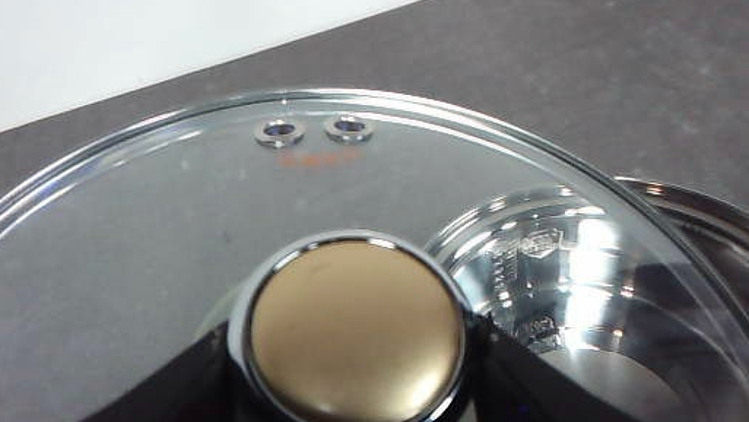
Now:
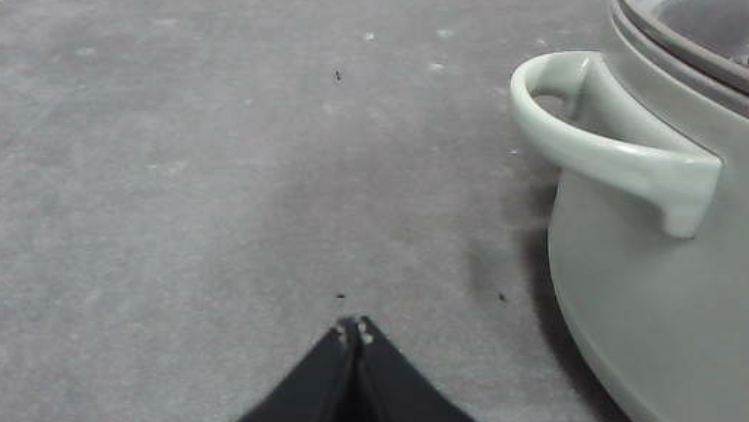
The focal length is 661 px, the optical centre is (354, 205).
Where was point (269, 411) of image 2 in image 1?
on the gripper
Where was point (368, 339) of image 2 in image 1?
on the gripper
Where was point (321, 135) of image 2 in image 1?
hidden
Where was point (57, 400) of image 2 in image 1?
out of view
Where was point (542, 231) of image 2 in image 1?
hidden
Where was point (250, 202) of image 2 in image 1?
hidden
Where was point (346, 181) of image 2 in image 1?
hidden
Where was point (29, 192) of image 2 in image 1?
out of view
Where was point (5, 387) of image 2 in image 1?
out of view
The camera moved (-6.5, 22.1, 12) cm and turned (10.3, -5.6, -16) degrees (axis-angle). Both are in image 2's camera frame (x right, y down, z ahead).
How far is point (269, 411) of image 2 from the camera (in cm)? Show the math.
Same point in image 1: it moves with the camera, so can't triangulate
Depth by eye: about 9.3 cm
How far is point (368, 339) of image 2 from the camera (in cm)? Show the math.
Same point in image 1: it moves with the camera, so can't triangulate
Depth by eye: about 12.0 cm
